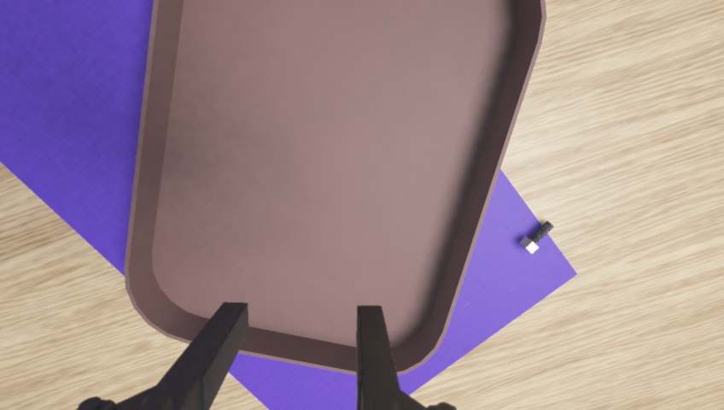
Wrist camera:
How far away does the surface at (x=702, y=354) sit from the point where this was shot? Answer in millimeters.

Looks like 331 mm.

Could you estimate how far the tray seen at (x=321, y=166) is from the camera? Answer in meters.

Around 0.275 m.

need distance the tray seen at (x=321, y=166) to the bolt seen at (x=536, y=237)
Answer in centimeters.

Roughly 17.7 cm.

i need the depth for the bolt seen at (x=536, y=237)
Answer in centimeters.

Roughly 28.8 cm from the viewpoint.

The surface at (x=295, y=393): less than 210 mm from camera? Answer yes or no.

No

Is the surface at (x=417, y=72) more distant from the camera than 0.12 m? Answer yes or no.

Yes

